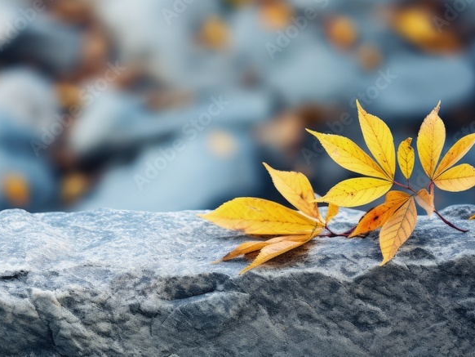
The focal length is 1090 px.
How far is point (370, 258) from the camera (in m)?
0.563
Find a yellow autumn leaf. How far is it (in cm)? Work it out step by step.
Pixel: (259, 217)
Edge pixels: (199, 215), (319, 224)
Size in the image = √((319 - 199)² + (224 - 215)²) = 120 px
Physical size ≈ 6.5 cm
Distance from the camera = focal length · physical size / size in the image = 1090 · 6.5 / 120 = 59.0 cm
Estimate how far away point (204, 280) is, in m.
0.562
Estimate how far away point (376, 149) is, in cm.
56.8
